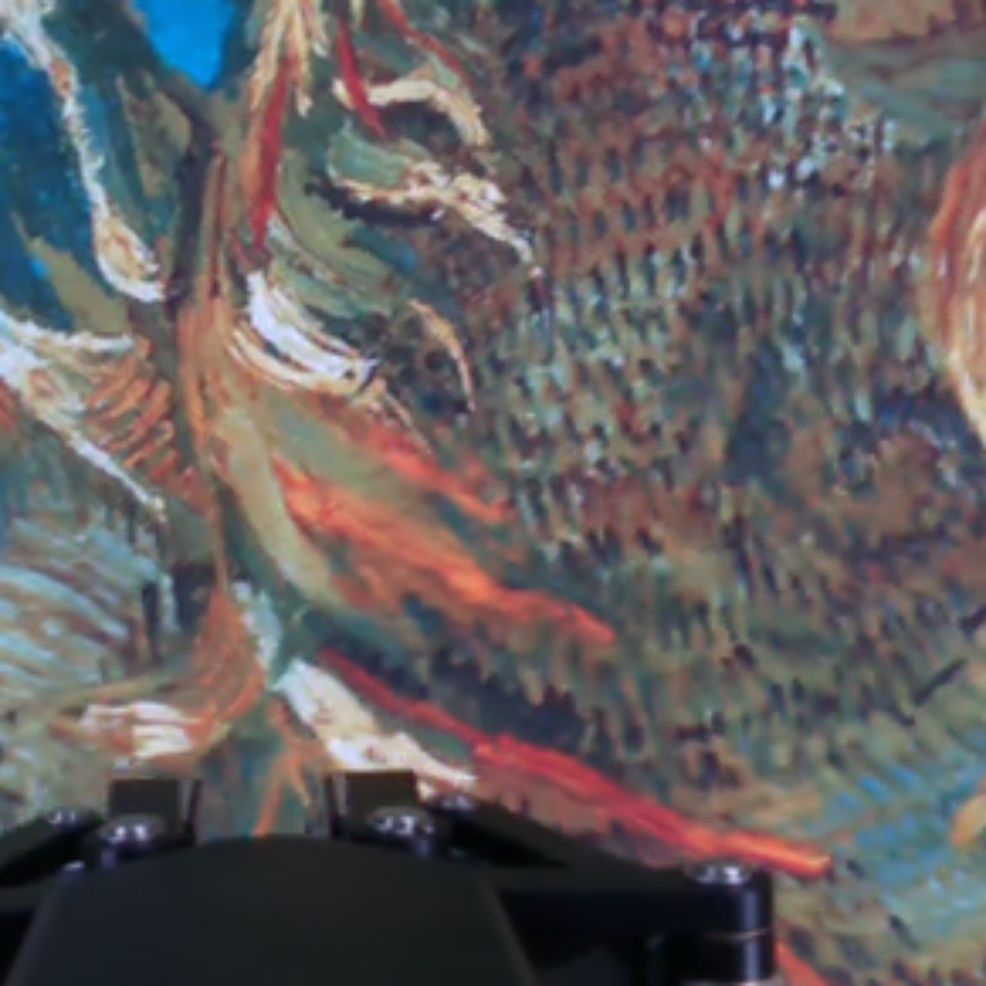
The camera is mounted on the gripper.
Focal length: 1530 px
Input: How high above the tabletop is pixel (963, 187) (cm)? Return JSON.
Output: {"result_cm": 0.0}
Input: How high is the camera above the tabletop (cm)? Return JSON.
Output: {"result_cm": 44.0}
